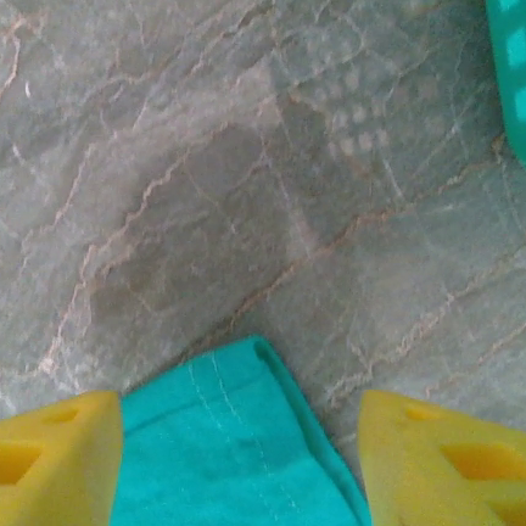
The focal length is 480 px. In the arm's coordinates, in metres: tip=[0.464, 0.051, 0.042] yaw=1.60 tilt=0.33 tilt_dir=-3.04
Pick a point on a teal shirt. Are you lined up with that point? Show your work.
Teal shirt: at (223, 453)
Spot straight below the gripper: (243, 367)
Error right in the picture ≈ -0.005 m
Error up in the picture ≈ -0.022 m
Picture right, in the arm's axes = (cos(yaw), sin(yaw)) = (cos(1.60), sin(1.60)) = (-0.029, 1.000)
Picture up, in the arm's axes = (-sin(yaw), cos(yaw)) = (-1.000, -0.029)
Move = error right × picture right + error up × picture up = -0.005 × (-0.029, 1.000) + (-0.022) × (-1.000, -0.029) = (0.022, -0.004) m
Target = tip + move = (0.464, 0.051) + (0.022, -0.004) = (0.486, 0.047) m
Distance to move = √(0.022² + (-0.004)²) = 0.022 m
Lined up (within 0.02 m)? 0.022 ≥ 0.02, so no
